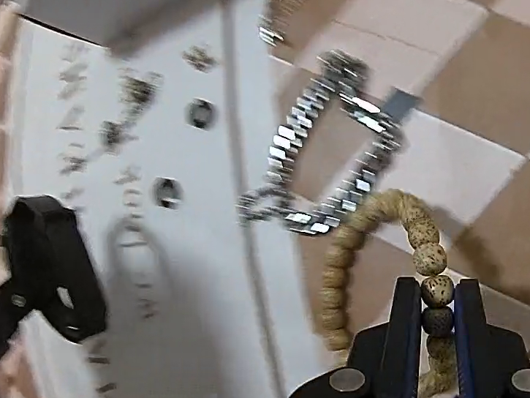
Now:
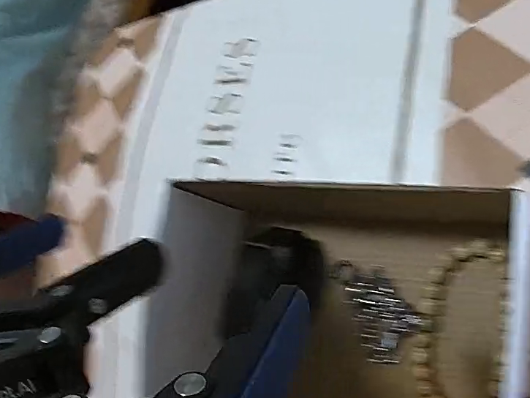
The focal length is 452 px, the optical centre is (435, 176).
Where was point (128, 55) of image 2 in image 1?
out of view
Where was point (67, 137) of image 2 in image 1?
out of view
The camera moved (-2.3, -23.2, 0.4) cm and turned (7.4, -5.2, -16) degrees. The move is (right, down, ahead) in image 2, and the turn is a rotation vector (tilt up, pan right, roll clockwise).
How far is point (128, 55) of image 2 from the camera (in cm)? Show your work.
In image 1: out of view, so can't triangulate
Depth by eye ~ 34.7 cm
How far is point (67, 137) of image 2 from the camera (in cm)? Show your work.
In image 1: out of view, so can't triangulate
Depth by eye ~ 34.4 cm
